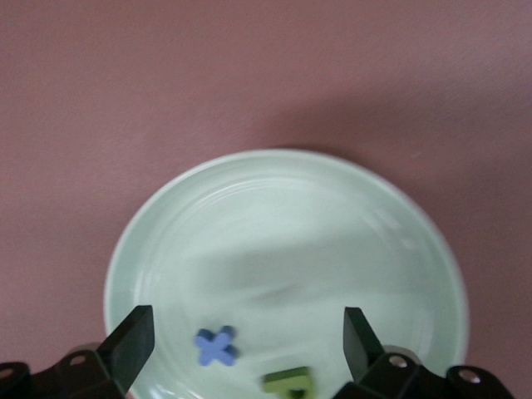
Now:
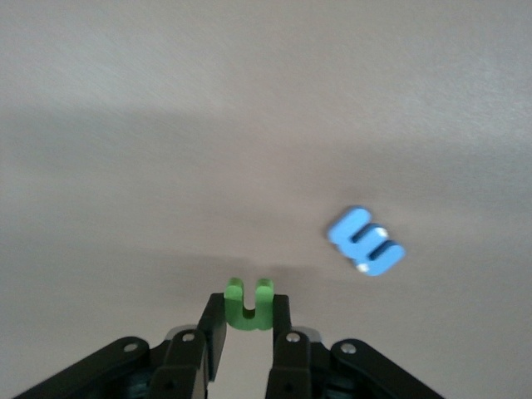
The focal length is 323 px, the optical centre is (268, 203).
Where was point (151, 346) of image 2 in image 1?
on the gripper
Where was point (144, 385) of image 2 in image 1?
on the gripper
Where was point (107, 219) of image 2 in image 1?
out of view
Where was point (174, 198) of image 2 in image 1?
out of view
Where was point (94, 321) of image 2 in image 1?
out of view
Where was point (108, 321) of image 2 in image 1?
out of view
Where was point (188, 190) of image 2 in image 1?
out of view
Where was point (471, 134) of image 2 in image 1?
out of view
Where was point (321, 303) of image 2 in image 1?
out of view
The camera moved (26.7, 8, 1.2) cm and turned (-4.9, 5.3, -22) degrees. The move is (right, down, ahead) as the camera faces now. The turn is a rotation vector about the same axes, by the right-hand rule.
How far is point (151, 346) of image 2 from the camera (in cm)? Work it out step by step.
Match in image 1: it moves with the camera, so can't triangulate
Depth ≈ 20.5 cm
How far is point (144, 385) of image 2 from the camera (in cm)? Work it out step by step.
Match in image 1: it moves with the camera, so can't triangulate
Depth ≈ 10.6 cm
